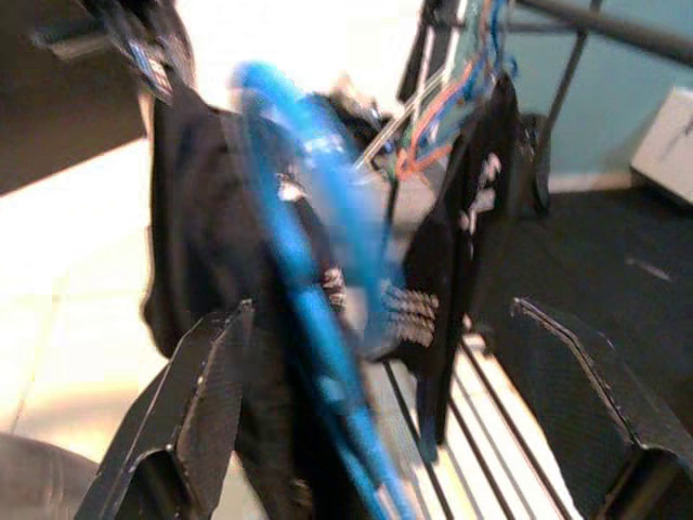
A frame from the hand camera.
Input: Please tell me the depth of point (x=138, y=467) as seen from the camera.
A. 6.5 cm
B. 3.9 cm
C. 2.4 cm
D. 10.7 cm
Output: A
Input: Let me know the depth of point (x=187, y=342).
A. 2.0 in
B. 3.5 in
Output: B
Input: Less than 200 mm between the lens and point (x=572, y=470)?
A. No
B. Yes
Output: B
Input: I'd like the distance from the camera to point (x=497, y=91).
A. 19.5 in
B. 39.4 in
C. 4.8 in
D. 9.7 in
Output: A
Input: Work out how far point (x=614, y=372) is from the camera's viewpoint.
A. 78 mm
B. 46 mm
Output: A
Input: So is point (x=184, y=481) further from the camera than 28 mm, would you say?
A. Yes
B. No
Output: A
